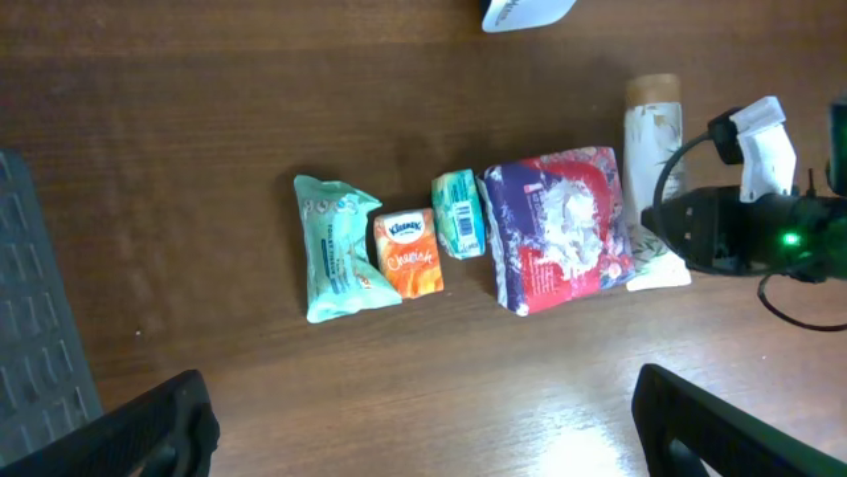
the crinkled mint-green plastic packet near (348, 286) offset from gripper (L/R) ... Left by 6.3 cm.
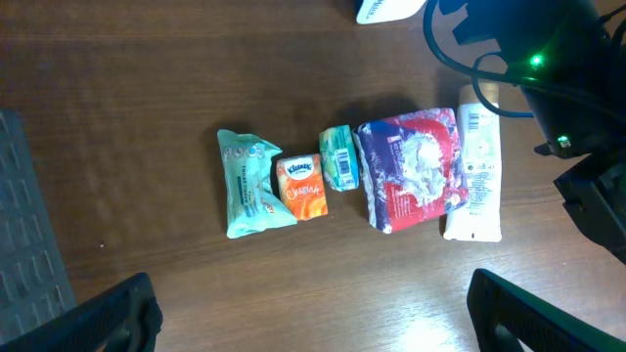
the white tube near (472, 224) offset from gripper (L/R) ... Right by 21.7 cm.
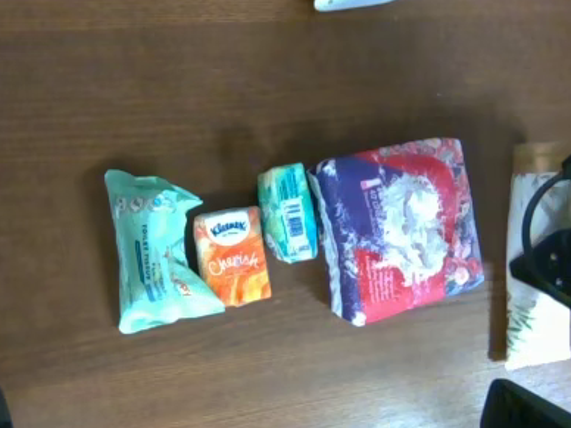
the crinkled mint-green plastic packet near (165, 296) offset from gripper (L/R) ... Left by 6.3 cm.
